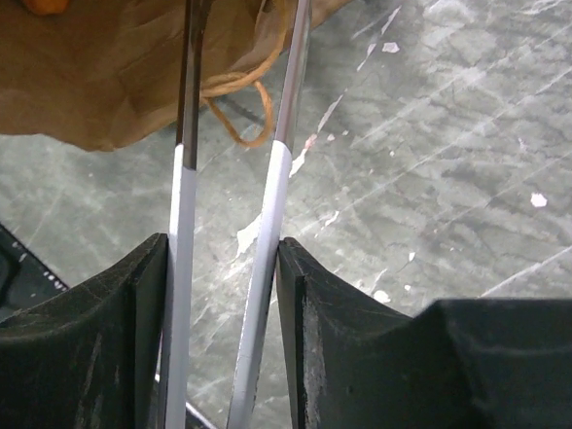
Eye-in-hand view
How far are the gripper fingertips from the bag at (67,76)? 18.3 cm
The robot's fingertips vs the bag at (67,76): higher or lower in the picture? lower
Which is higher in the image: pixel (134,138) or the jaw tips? pixel (134,138)
